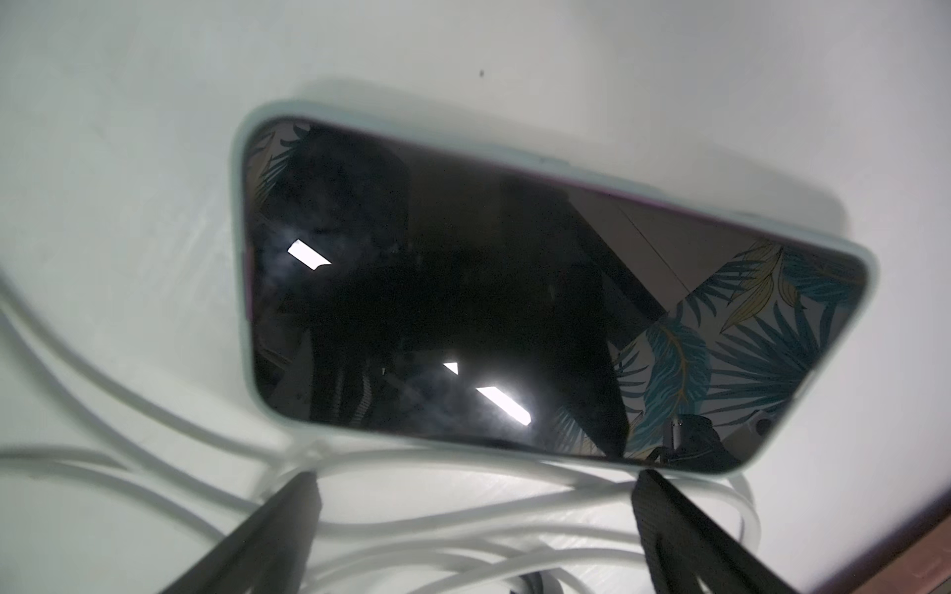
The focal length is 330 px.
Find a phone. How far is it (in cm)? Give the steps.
Pixel: (487, 295)
Edge pixels: (239, 245), (806, 379)
Size in pixels = √((806 - 239)² + (379 - 245)²) = 583 px
Actual size ≈ 16.0 cm
Distance from the camera = focal length · actual size / size in pixels = 330 · 16.0 / 583 = 9.1 cm
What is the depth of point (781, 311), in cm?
9.0
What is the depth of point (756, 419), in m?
0.10
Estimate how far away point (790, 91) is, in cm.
7.4
